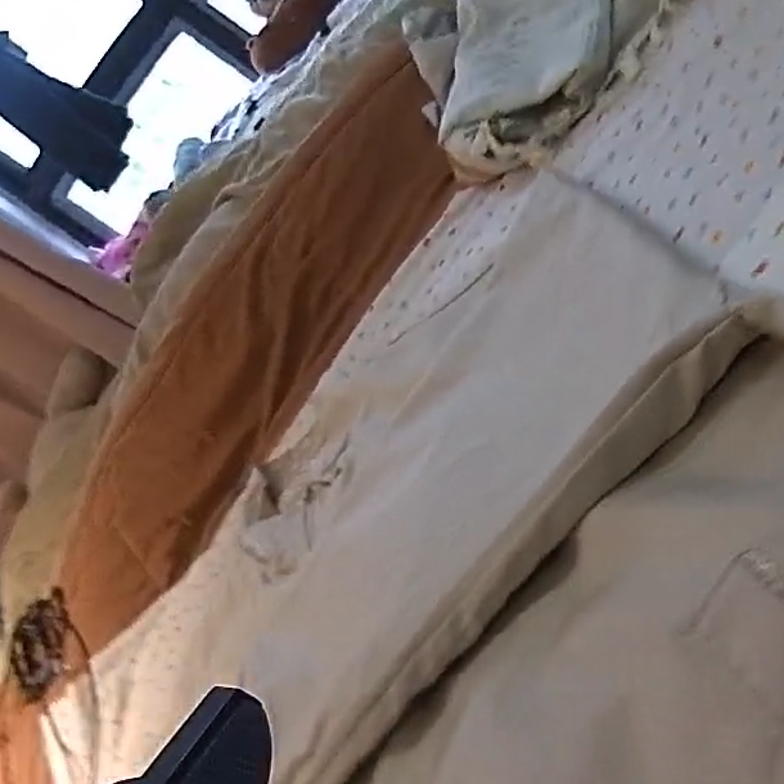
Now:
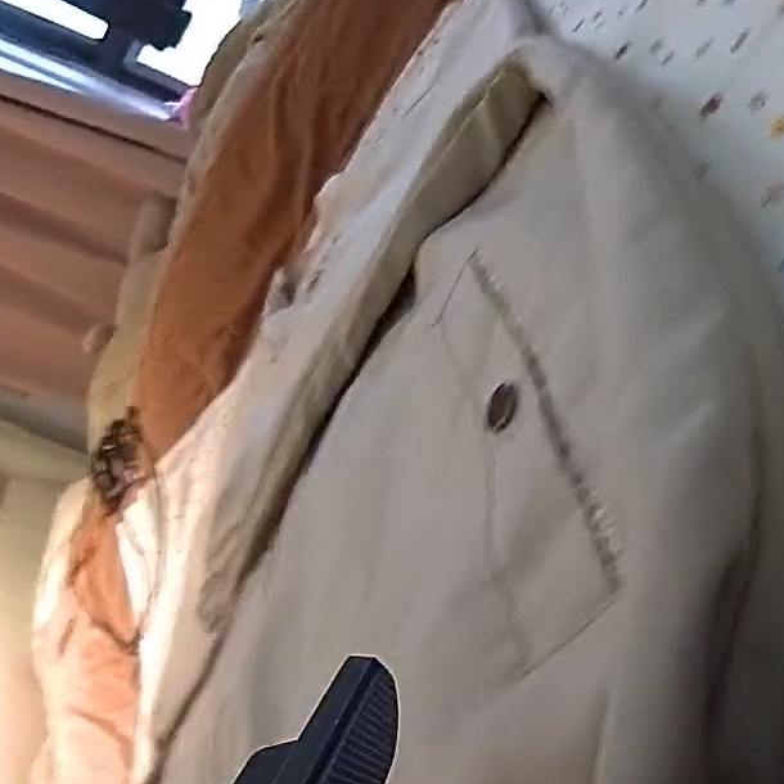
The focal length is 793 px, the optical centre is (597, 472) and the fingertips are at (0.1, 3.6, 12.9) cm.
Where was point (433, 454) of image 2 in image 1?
out of view
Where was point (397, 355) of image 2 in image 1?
[581, 646]
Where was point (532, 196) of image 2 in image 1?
out of view
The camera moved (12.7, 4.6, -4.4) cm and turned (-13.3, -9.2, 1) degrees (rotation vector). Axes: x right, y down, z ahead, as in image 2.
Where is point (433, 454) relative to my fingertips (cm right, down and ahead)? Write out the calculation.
Match in image 1: out of view, so can't triangulate
Estimated depth ~ 24.1 cm
Right of the camera = (x - centre x) * depth / focal length = (433 - 597) * 24.1 / 793 = -5.0 cm
Down from the camera = (y - centre y) * depth / focal length = (454 - 472) * 24.1 / 793 = -0.5 cm
Offset = (right, down, depth) - fingertips = (-5.0, -0.5, 24.1) - (0.1, 3.6, 12.9) = (-5.1, -4.1, 11.2) cm
Would closing now pinch that exact spot? no
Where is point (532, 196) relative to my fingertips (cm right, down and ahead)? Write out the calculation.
Match in image 1: out of view, so can't triangulate
Estimated depth ~ 25.7 cm
Right of the camera ~ -2.2 cm
Down from the camera ~ -9.4 cm
Offset = (right, down, depth) - fingertips = (-2.2, -9.4, 25.7) - (0.1, 3.6, 12.9) = (-2.3, -13.0, 12.8) cm
Would closing now pinch that exact spot? no
